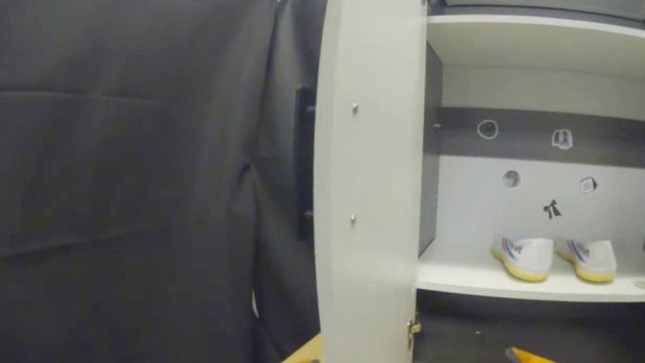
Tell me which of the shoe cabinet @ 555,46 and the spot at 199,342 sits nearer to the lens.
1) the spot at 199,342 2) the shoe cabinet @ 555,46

2)

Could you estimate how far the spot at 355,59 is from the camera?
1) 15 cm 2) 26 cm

2)

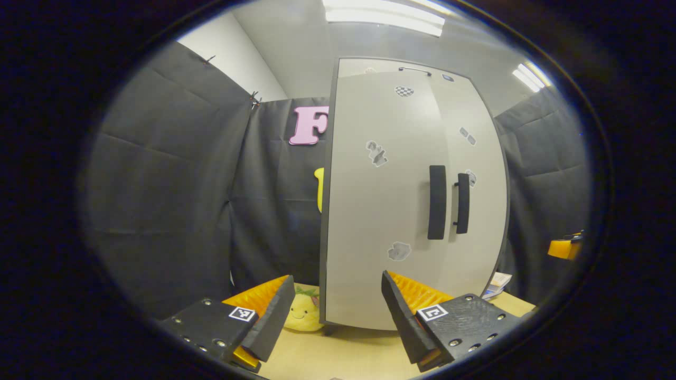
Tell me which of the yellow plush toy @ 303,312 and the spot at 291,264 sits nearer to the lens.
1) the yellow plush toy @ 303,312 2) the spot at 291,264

1)

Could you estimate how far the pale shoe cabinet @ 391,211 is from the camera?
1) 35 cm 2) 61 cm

1)

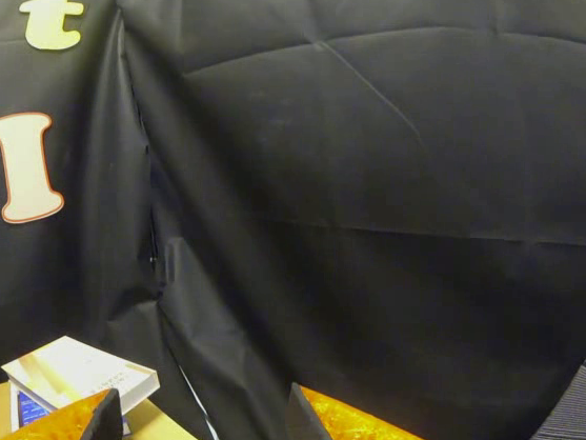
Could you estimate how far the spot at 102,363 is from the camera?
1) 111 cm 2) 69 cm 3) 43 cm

3)

